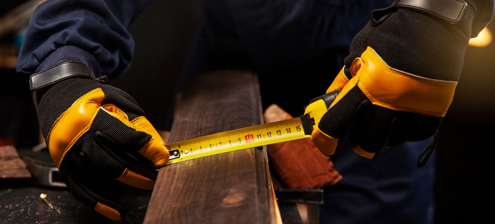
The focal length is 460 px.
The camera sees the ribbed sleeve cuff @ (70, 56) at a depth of 51.5 cm.
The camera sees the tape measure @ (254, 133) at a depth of 47.4 cm.
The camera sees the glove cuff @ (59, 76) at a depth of 49.3 cm.
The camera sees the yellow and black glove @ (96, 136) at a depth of 43.7 cm.
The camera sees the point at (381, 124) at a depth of 44.5 cm.
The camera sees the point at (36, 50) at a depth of 52.5 cm.
